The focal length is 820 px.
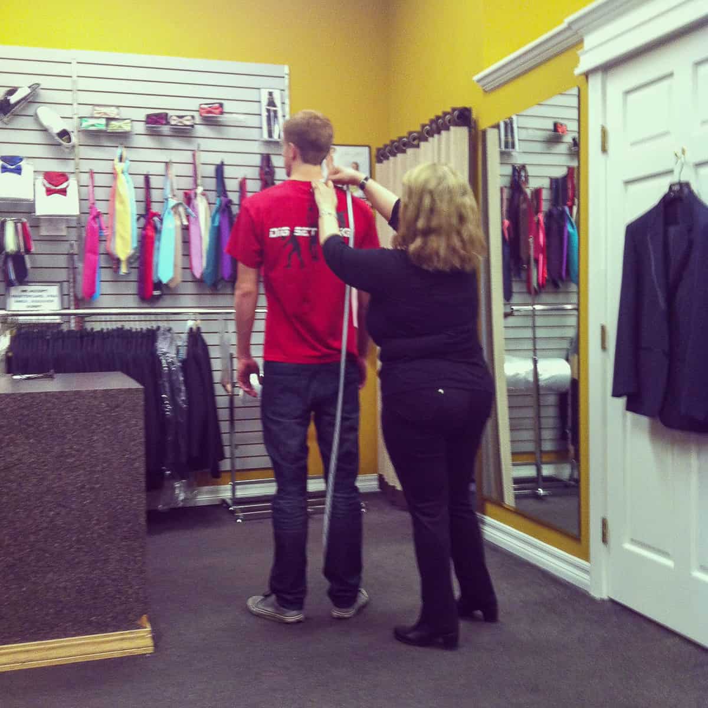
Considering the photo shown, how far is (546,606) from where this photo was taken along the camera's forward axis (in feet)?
10.1

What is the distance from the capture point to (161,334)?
4.50 meters

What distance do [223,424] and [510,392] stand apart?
195cm

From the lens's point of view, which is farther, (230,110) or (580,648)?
(230,110)

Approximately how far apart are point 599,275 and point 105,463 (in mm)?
1944

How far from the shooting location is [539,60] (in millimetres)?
3555

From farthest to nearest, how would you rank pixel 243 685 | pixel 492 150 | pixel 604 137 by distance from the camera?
pixel 492 150 → pixel 604 137 → pixel 243 685

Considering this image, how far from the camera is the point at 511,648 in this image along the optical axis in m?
2.63

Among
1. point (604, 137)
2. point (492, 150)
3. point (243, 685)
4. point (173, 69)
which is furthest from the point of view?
point (173, 69)

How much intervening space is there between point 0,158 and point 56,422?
2467 mm

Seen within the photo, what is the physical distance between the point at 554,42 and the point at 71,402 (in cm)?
238

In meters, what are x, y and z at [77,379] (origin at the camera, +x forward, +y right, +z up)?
(2.98, -1.00, -0.09)

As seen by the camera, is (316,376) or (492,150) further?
(492,150)

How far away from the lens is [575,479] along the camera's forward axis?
136 inches

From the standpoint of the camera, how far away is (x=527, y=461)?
383cm

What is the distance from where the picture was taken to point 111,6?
15.8 feet

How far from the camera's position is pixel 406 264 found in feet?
7.97

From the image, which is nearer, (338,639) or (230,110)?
(338,639)

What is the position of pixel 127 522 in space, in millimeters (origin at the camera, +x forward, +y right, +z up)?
(2627, -725, -540)

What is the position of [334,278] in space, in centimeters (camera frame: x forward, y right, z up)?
(277, -7, 26)

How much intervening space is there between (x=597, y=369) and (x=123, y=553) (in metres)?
1.88

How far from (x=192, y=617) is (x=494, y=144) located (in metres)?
2.60

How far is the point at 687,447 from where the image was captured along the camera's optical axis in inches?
108
